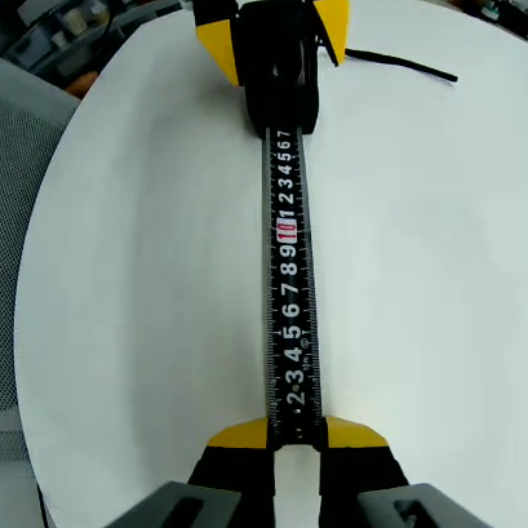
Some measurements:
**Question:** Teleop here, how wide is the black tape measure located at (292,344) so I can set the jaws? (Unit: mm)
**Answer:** In reality, the black tape measure located at (292,344) is 23 mm wide.

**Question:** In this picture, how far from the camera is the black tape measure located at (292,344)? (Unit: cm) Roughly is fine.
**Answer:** The distance from the camera to the black tape measure located at (292,344) is 12 cm.

